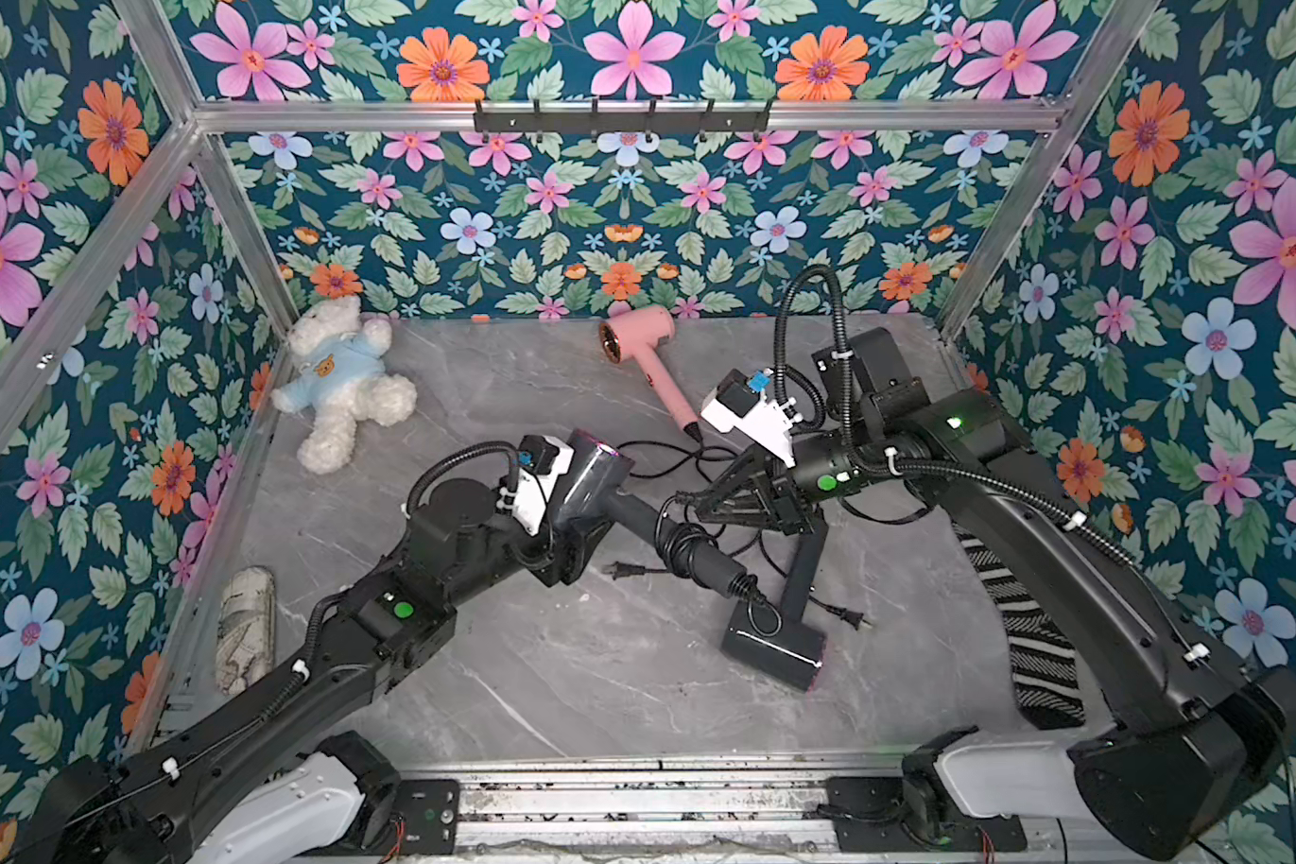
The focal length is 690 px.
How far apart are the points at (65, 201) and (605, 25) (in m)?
0.652
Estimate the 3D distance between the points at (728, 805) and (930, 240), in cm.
89.3
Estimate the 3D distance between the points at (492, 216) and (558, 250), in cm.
12.4
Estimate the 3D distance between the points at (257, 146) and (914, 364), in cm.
112.4
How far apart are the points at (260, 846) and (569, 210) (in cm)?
87.4
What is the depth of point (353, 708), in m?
0.538
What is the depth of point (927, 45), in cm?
89.6
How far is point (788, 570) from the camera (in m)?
0.925
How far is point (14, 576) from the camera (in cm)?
69.4
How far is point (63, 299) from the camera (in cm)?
71.4
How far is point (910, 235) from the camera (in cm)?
112.9
